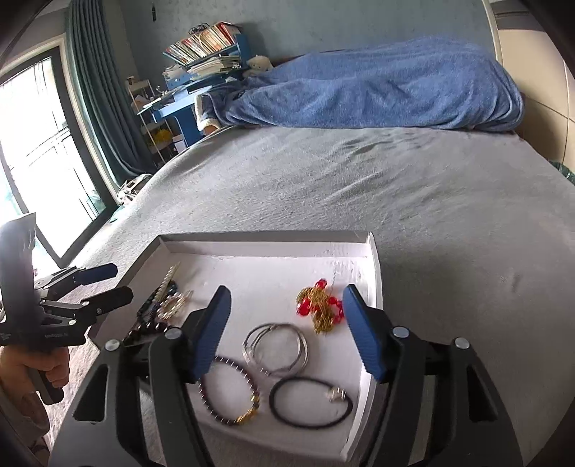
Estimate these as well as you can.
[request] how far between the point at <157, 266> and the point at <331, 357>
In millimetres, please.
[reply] Approximately 266 mm.
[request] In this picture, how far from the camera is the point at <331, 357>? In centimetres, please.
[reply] It's roughly 15.0 cm from the lens.
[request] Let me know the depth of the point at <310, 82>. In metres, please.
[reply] Roughly 0.736 m from the viewpoint.
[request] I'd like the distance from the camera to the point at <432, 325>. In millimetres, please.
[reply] Close to 146 mm.
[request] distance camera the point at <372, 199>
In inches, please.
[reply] It's roughly 12.1 in from the lens.
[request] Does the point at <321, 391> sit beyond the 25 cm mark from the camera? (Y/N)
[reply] N
